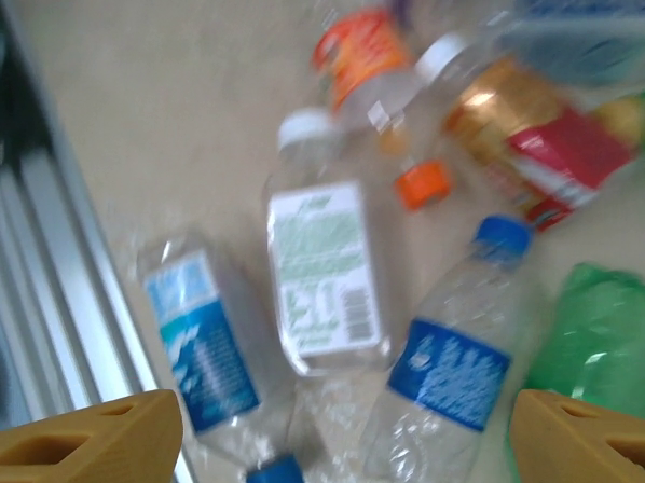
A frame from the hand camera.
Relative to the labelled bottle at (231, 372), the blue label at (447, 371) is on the right in the image.
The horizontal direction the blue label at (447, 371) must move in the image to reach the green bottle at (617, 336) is right.
